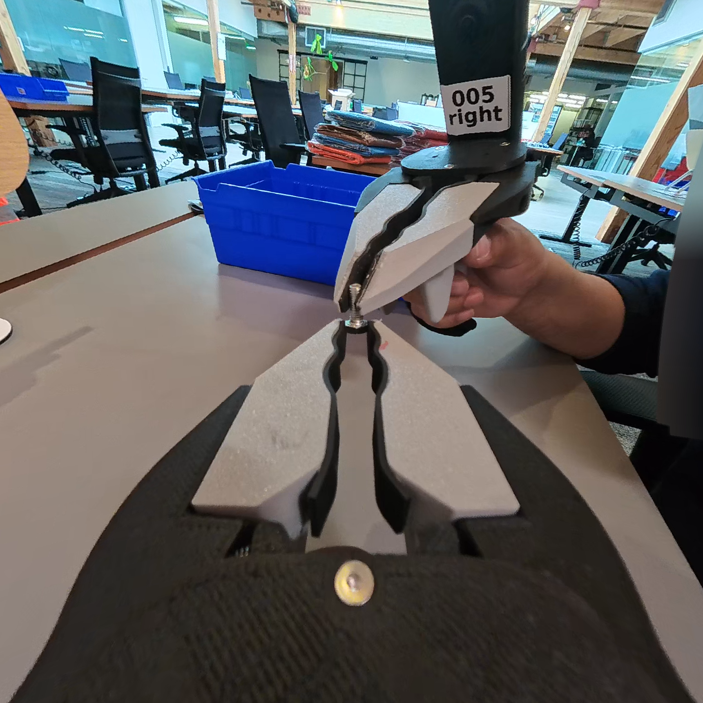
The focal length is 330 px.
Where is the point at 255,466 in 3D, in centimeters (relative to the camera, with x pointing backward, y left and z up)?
(-7.2, 2.1, -2.5)

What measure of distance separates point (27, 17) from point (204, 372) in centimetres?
708.4

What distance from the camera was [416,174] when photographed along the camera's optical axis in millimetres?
193

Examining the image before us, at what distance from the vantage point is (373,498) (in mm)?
199

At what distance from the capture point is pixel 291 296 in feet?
1.285

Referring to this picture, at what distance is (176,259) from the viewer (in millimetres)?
438

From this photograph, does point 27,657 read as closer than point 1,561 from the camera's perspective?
Yes

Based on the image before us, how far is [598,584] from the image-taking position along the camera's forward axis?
52 millimetres

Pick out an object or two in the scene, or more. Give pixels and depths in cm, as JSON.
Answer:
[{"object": "blue bin", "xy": [280, 220], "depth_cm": 38.2}, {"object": "short silver bolt", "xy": [355, 301], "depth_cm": 13.3}, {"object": "grey table", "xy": [136, 343], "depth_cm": 29.3}]

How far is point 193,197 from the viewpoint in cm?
69.3

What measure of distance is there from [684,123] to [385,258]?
4807mm

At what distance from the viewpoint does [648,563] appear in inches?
7.23

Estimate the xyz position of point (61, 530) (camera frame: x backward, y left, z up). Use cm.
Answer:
(-16.9, 14.7, -9.0)

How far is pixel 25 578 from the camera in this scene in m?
0.152

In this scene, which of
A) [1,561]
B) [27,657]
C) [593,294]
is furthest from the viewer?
[593,294]

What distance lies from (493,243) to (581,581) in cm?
18.3

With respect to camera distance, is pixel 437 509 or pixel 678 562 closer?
pixel 437 509

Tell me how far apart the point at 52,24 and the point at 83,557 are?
741.6 centimetres
